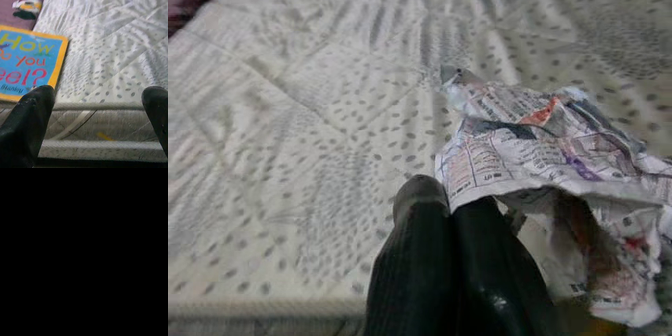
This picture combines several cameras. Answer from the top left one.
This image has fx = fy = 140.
Is the camera closer to the spot at pixel x=66, y=130 than to the spot at pixel x=77, y=44?
yes
Which is more close to camera, the spot at pixel x=165, y=109 or the book seen at x=16, y=61?
the spot at pixel x=165, y=109
Give me the direct distance from the spot at pixel x=77, y=44 to the spot at pixel x=165, y=109.
27.6 cm
